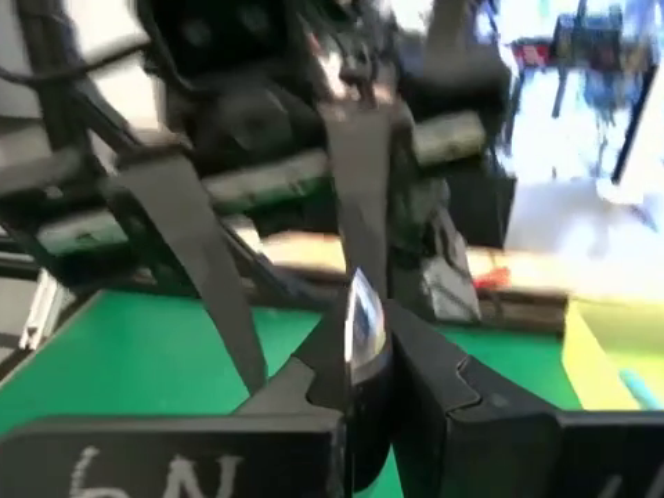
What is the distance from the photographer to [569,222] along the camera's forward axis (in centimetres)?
276.8

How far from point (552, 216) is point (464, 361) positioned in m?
3.088

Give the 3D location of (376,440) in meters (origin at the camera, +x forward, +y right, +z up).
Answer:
(0.080, 0.008, -0.034)

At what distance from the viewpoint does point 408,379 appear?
0.251 feet

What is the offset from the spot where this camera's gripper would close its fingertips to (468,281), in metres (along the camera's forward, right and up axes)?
(0.422, 0.150, -0.021)

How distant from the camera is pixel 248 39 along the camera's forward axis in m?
0.152

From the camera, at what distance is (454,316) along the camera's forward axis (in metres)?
0.487

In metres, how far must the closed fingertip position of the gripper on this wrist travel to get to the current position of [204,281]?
0.054

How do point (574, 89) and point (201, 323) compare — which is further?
point (574, 89)

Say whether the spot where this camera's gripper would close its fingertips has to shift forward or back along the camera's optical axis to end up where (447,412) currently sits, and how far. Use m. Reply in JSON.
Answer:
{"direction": "back", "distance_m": 0.048}

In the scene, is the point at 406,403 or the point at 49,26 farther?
the point at 49,26

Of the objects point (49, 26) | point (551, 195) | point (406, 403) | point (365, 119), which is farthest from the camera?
point (551, 195)

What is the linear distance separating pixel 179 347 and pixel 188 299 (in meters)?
0.087

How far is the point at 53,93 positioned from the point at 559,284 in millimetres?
617

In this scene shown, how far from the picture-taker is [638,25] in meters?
3.182

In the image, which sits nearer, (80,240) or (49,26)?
(80,240)

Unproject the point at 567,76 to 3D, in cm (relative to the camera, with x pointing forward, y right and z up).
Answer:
(326.6, 173.4, 126.5)

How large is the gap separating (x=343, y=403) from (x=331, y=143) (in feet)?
0.331

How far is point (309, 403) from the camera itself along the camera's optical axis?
2.39 inches

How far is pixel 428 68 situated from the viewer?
159 millimetres

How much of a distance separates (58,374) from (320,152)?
15.36 inches

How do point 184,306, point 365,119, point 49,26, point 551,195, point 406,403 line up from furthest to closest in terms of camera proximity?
point 551,195, point 184,306, point 49,26, point 365,119, point 406,403

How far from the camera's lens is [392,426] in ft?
0.279

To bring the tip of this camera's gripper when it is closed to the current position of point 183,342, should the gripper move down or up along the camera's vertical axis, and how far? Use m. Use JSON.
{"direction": "down", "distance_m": 0.079}

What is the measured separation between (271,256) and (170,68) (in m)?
0.474

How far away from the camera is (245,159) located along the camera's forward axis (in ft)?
0.544

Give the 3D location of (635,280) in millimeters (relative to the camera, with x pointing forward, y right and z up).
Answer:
(594, 405, -42)
